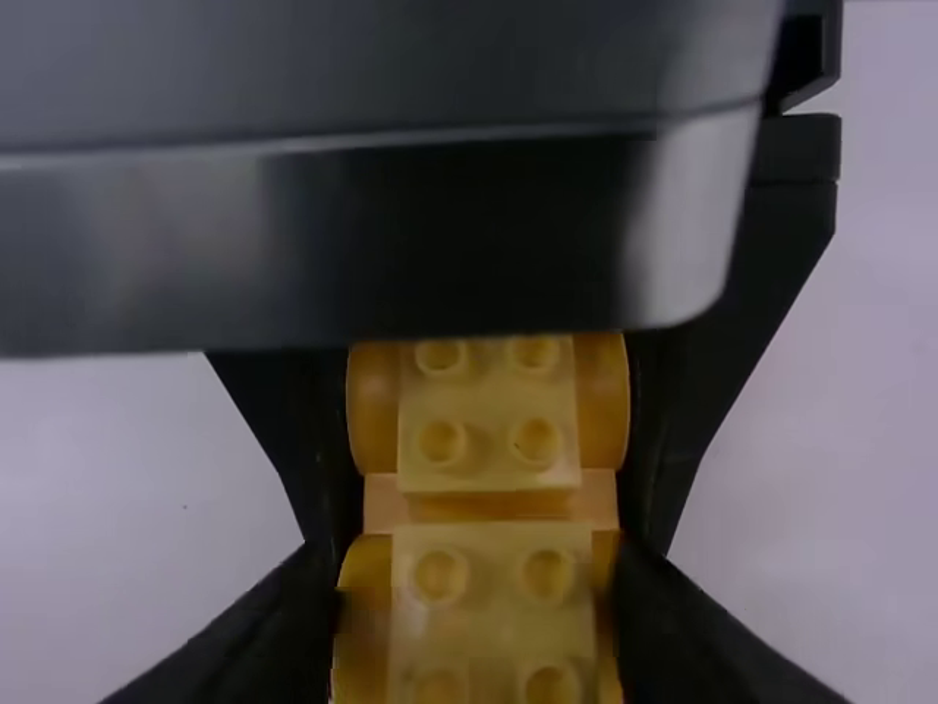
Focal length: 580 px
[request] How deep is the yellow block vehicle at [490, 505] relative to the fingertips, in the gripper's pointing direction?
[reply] It's 0.3 in.
